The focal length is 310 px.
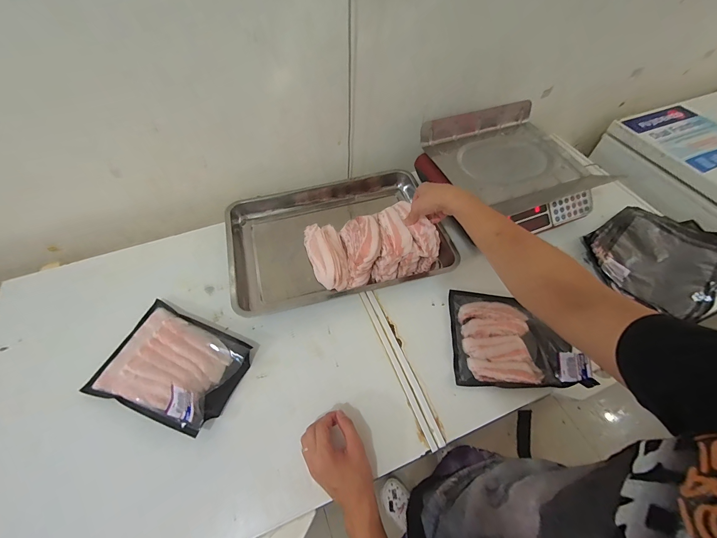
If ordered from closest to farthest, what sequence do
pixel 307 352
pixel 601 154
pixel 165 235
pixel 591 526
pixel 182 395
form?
1. pixel 591 526
2. pixel 182 395
3. pixel 307 352
4. pixel 165 235
5. pixel 601 154

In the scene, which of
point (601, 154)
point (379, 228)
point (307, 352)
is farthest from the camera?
point (601, 154)

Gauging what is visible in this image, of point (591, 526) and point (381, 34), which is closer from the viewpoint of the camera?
point (591, 526)

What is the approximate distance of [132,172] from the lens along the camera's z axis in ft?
2.247

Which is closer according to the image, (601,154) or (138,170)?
(138,170)

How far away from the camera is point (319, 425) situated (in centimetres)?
48.1

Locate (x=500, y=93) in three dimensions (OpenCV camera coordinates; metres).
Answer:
(0.439, -0.541, 0.962)

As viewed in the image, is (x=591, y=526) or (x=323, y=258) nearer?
(x=591, y=526)

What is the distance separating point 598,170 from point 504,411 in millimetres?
775

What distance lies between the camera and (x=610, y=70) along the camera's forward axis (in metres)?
1.013

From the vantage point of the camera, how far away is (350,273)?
0.670m

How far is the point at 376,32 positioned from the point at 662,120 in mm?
1033

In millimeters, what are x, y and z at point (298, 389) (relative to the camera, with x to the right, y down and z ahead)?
(-110, 219, 563)

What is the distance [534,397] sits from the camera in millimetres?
559

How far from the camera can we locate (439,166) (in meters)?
0.758

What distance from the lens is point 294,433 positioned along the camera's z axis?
52.4cm

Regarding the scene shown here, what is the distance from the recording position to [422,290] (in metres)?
0.679

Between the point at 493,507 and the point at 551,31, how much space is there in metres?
1.194

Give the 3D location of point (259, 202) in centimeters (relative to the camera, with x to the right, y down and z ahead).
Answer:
(-26.4, -17.7, 83.1)

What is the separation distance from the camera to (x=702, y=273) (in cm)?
67.0

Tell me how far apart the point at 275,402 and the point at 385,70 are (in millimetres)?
752

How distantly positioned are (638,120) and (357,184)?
0.988 m

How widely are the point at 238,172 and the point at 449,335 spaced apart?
0.656 m
